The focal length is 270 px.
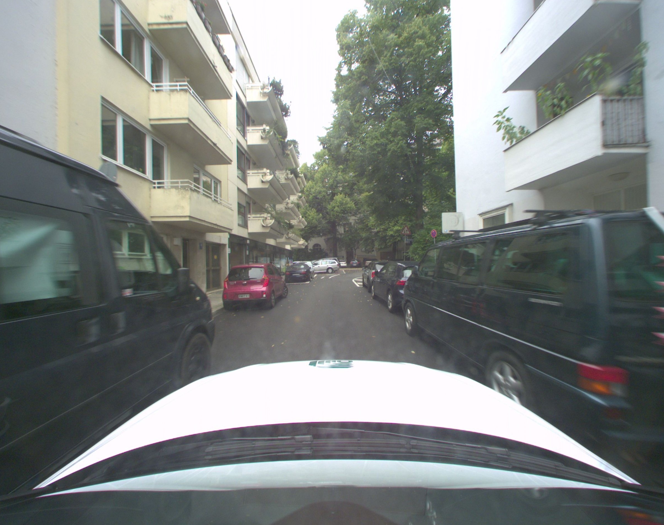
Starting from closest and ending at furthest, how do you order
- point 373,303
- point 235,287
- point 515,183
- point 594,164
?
point 594,164 → point 515,183 → point 235,287 → point 373,303

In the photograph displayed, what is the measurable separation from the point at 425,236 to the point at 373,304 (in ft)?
28.7

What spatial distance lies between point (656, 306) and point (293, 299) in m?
9.63

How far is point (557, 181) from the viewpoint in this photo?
6.52 meters

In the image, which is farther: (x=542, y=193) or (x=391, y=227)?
(x=391, y=227)

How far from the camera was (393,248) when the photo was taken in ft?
149

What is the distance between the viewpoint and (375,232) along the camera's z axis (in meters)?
44.1

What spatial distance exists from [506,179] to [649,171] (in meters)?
2.63

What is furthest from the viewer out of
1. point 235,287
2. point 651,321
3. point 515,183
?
point 235,287

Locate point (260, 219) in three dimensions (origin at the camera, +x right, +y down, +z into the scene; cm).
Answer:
(-458, -266, 1682)

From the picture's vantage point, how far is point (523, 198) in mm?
7732

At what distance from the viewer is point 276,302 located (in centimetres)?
847

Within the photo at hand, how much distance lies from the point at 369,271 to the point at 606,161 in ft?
27.2

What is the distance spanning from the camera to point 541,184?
6.80m

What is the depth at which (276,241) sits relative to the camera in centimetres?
2523

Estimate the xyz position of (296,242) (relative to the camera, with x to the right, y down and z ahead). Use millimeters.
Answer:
(-3845, -2106, 28116)

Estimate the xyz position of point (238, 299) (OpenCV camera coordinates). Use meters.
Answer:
(-2.92, 1.15, 8.32)

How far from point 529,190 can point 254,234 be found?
15265 millimetres

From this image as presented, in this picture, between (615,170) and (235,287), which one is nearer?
(615,170)

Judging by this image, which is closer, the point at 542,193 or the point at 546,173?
the point at 546,173

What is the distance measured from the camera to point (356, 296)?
10598 mm

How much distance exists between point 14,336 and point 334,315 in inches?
240

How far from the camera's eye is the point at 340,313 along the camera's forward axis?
24.2 ft
